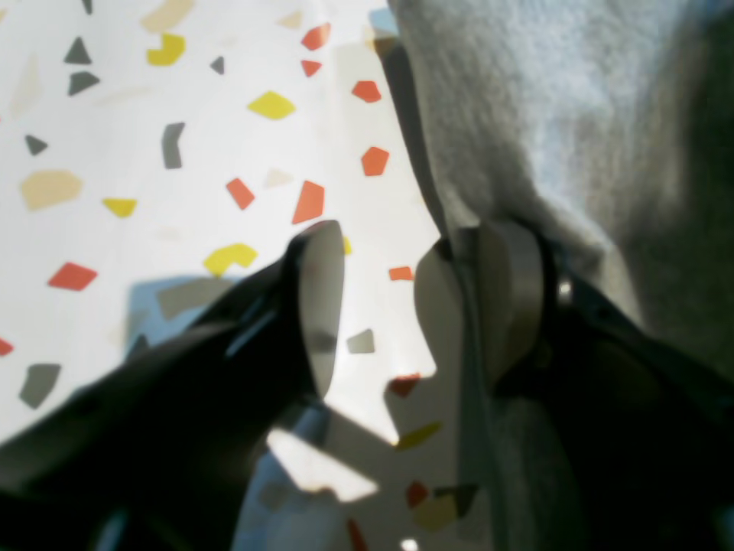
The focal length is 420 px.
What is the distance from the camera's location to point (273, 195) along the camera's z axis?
152mm

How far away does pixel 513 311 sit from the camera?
0.260 ft

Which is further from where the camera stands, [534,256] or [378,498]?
[378,498]

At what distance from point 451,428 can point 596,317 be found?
0.220 ft

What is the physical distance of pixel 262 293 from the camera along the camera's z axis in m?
0.089

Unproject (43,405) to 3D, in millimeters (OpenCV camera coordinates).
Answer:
(-94, 38, 133)

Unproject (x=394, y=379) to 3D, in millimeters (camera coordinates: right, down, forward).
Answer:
(9, 33, 129)

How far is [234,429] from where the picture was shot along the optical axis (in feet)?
0.258

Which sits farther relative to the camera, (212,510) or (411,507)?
(411,507)

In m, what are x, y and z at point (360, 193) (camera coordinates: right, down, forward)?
(-0.002, -0.029, 0.150)

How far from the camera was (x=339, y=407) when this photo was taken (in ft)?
0.416

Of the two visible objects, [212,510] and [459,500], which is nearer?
[212,510]

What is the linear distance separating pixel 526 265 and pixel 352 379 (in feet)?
0.231

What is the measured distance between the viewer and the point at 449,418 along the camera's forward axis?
12.5cm

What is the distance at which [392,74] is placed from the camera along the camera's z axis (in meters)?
0.163

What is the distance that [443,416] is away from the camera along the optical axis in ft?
0.410

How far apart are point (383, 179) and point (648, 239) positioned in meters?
0.092

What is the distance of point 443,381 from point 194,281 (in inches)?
3.42

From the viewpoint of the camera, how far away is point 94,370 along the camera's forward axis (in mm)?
136

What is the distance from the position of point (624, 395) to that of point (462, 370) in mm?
66
